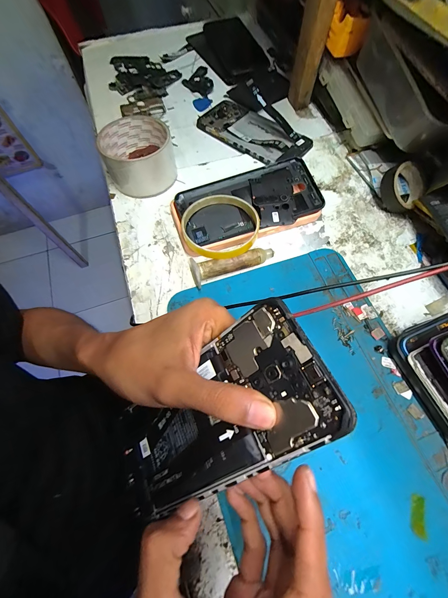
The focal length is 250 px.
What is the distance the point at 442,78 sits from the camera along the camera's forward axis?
24.2 cm

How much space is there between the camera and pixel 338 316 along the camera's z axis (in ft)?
0.828

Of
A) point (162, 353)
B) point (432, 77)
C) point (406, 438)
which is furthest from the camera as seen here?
point (432, 77)

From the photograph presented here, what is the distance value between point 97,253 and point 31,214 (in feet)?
1.311

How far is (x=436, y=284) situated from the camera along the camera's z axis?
10.56 inches

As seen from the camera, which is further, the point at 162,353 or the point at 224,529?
the point at 224,529

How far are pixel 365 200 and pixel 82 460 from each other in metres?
0.452

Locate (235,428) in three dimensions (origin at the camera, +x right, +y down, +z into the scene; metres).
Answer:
(0.006, 0.069, 0.134)

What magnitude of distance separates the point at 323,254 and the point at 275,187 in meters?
0.097

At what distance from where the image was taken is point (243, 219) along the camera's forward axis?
291 mm

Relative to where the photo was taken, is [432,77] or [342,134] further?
[342,134]

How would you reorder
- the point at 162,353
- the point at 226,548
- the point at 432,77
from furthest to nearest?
the point at 432,77, the point at 226,548, the point at 162,353

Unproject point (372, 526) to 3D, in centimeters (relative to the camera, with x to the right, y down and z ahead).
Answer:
(11.1, 17.0, 19.0)

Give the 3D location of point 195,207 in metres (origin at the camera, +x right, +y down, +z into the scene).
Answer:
(-0.033, -0.103, 0.285)

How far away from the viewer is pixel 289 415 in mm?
120

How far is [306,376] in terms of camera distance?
119 mm

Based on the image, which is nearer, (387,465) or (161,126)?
(387,465)

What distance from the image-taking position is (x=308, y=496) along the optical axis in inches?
4.66

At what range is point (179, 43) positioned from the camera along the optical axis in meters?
0.450

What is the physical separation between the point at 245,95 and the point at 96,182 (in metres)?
1.272

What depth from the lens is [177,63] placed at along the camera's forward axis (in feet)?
1.407

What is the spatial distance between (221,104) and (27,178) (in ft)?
4.452

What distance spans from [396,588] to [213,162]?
1.443 ft
